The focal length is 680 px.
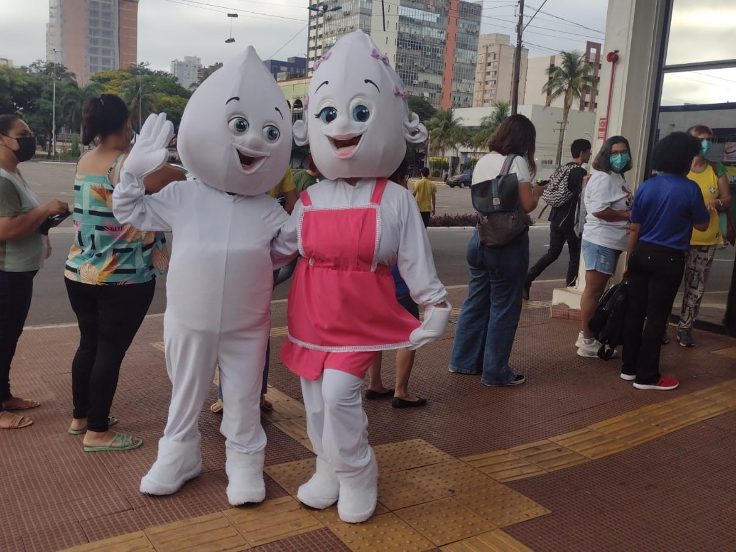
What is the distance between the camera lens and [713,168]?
615 centimetres

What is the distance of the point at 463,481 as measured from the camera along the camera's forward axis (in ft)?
11.5

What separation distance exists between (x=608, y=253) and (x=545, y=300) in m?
2.88

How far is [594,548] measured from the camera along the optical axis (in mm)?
2908

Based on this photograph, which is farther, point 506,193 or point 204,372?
point 506,193

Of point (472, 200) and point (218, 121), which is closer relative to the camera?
point (218, 121)

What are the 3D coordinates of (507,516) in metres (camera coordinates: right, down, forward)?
(0.64, 1.11, 3.15)

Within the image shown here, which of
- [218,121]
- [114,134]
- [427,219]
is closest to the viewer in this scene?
[218,121]

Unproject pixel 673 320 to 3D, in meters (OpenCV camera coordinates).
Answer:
(3.16, 0.46, 7.07)

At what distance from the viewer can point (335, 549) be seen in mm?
2795

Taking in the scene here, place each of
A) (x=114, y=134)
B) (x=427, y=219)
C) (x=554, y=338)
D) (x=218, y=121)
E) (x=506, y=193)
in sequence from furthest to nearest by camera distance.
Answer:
(x=427, y=219) > (x=554, y=338) > (x=506, y=193) > (x=114, y=134) > (x=218, y=121)

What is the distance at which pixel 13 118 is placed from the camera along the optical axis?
154 inches

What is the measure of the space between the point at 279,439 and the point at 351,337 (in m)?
1.25

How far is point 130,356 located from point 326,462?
2.91m

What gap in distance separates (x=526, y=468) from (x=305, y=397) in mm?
1389

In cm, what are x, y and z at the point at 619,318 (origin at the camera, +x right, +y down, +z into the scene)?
(199, 33, 541)

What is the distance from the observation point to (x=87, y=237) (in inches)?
137

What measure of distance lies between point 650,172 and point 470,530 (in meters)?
5.45

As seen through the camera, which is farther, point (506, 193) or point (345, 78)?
point (506, 193)

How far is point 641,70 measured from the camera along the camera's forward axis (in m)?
7.14

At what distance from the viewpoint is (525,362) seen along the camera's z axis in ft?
18.8

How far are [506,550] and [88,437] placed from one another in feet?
7.41

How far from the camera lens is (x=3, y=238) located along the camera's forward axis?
3.70 metres
